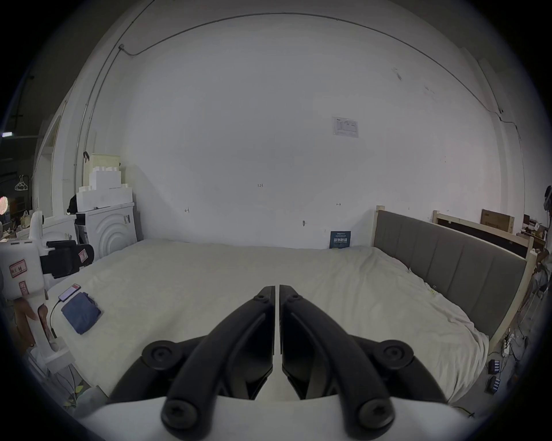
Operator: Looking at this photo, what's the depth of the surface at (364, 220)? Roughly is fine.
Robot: 122 centimetres
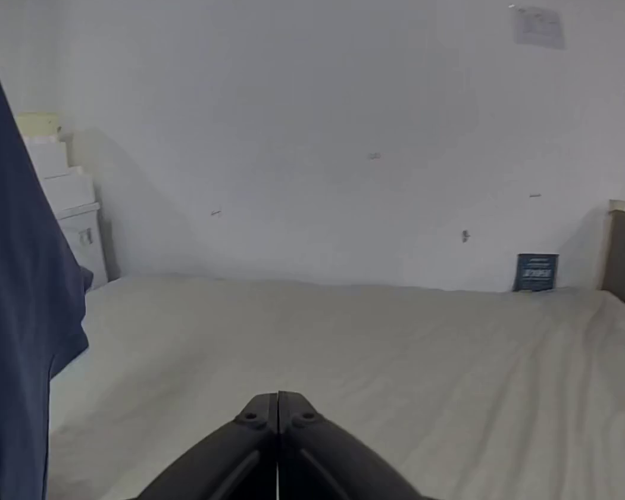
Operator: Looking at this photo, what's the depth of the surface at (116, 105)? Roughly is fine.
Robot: 134 centimetres
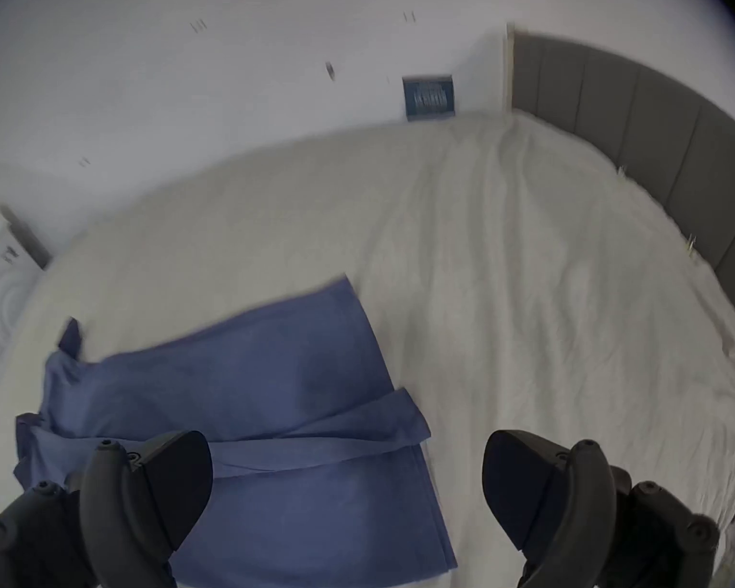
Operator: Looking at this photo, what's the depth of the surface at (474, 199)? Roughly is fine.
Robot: 37 centimetres
